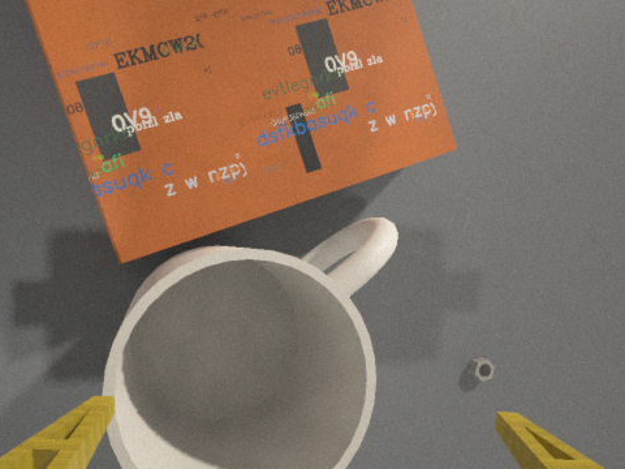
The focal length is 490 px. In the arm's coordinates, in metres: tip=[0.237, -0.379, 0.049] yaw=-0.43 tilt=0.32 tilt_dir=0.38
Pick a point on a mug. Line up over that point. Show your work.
Mug: pixel (248, 358)
Going straight down, the gripper lands at: (243, 338)
Error right in the image: about 0.002 m
Error up in the image: about -0.009 m
Image right, in the arm's axes = (cos(yaw), sin(yaw)) = (cos(-0.43), sin(-0.43)) = (0.909, -0.417)
Image up, in the arm's axes = (-sin(yaw), cos(yaw)) = (0.417, 0.909)
Move = error right * image right + error up * image up = 0.002 * (0.909, -0.417) + (-0.009) * (0.417, 0.909) = (-0.002, -0.009) m
Goal = tip + move = (0.237, -0.379) + (-0.002, -0.009) = (0.235, -0.388) m
Length of the move = sqrt((-0.002)^2 + (-0.009)^2) = 0.009 m
Lined up before the move (within 0.02 m)? 0.009 < 0.02, so yes
